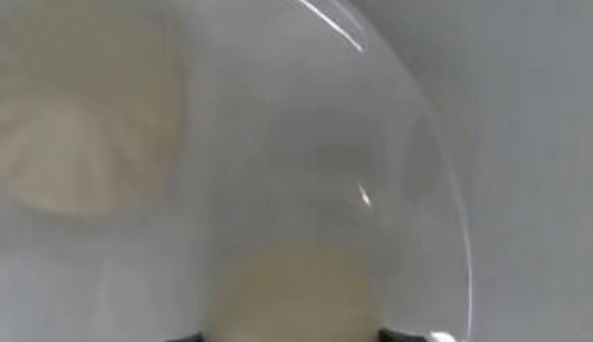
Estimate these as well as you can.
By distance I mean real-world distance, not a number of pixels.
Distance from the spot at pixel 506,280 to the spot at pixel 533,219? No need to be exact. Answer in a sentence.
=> The estimated distance from the spot at pixel 506,280 to the spot at pixel 533,219 is 3 centimeters.
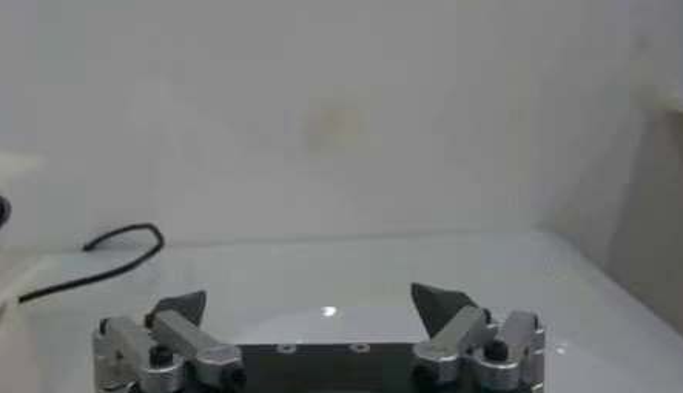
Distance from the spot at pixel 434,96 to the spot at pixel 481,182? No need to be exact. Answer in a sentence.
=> The estimated distance from the spot at pixel 434,96 to the spot at pixel 481,182 is 12 centimeters.
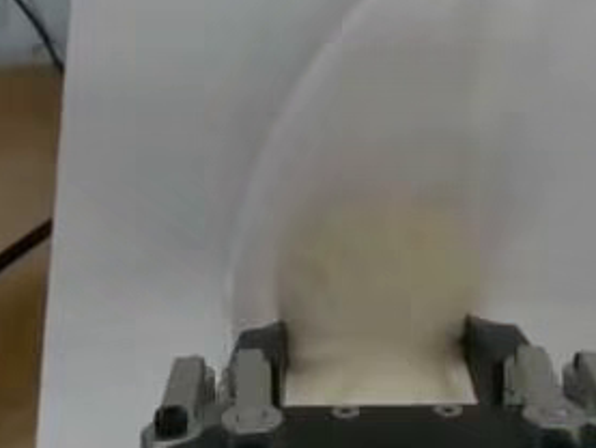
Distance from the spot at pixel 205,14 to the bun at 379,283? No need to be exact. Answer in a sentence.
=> The estimated distance from the spot at pixel 205,14 to the bun at 379,283 is 12 centimeters.
